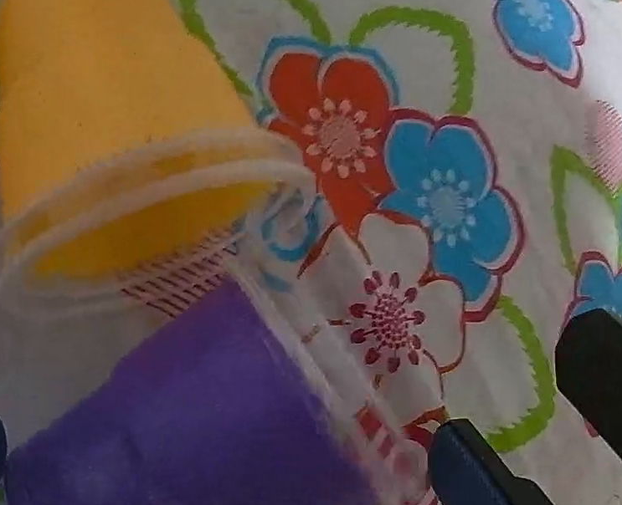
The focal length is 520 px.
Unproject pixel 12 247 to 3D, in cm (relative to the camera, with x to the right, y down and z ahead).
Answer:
(-5.5, -0.1, 8.4)

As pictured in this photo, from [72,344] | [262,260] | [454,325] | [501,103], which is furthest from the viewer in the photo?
[501,103]

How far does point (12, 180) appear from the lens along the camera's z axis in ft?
0.288

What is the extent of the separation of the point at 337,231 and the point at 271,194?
2.6 cm

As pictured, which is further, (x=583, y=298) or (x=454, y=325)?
(x=583, y=298)

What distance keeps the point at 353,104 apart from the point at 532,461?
163 mm

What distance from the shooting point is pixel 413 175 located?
0.621 feet

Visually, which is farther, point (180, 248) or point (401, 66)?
point (401, 66)

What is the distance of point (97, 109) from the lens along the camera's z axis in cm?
8.7

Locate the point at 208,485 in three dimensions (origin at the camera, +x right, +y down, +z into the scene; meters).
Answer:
(-0.018, 0.043, 0.087)

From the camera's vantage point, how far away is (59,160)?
0.270 ft

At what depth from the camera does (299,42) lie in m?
0.182

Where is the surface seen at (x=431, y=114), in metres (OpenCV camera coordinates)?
(0.050, -0.054, 0.198)

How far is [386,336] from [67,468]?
0.114 metres

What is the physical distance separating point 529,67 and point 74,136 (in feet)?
0.725

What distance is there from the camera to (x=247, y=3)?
0.177 meters

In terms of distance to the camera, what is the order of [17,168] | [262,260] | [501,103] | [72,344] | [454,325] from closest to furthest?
[17,168], [72,344], [262,260], [454,325], [501,103]

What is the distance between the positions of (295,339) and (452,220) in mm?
77

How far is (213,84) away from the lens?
0.102 metres

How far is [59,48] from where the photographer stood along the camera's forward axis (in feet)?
0.309

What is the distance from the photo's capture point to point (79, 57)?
0.093m

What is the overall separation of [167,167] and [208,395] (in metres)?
0.042

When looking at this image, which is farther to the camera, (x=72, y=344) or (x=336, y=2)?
(x=336, y=2)
